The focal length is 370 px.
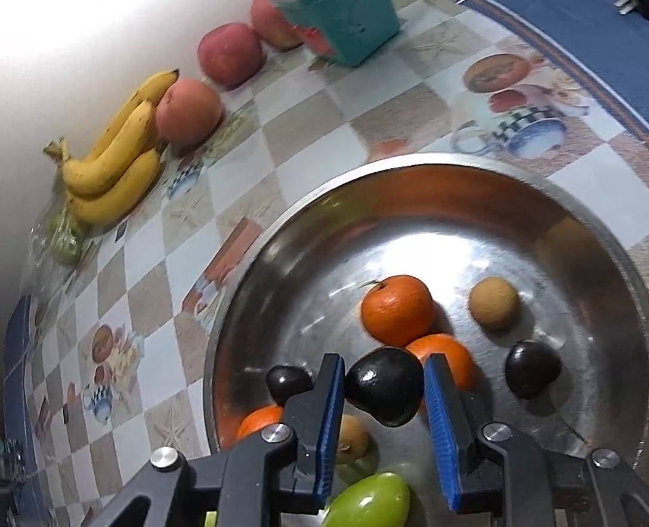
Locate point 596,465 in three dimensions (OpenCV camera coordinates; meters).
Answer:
(0.056, 0.044, 0.053)

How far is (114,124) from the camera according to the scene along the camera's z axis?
37.4 cm

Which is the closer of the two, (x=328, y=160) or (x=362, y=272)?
(x=362, y=272)

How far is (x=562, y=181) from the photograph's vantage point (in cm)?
17.3

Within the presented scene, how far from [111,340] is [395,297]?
0.32 metres

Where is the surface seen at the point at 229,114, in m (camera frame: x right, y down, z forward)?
(-0.105, -0.157, 0.360)

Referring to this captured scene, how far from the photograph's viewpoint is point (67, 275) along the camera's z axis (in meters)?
0.46

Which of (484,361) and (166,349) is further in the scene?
(166,349)

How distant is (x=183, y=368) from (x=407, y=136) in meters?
0.24

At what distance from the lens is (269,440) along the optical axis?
76mm

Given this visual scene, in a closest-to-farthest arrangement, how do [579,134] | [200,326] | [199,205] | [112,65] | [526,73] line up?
[579,134], [526,73], [200,326], [199,205], [112,65]

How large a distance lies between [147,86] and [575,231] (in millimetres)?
438

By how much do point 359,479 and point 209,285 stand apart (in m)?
0.18

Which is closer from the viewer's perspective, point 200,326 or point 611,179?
point 611,179

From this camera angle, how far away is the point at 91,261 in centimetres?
41.4

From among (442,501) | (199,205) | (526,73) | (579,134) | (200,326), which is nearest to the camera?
(442,501)

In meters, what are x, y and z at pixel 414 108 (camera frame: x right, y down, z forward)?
(0.062, -0.112, 0.240)

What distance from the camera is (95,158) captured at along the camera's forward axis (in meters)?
0.38

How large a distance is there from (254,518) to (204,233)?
0.28 m

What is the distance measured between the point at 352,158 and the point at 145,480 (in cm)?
23.0

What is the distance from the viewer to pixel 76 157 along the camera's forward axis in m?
0.46

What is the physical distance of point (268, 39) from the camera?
34.4 centimetres

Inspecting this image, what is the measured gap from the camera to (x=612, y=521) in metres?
0.04
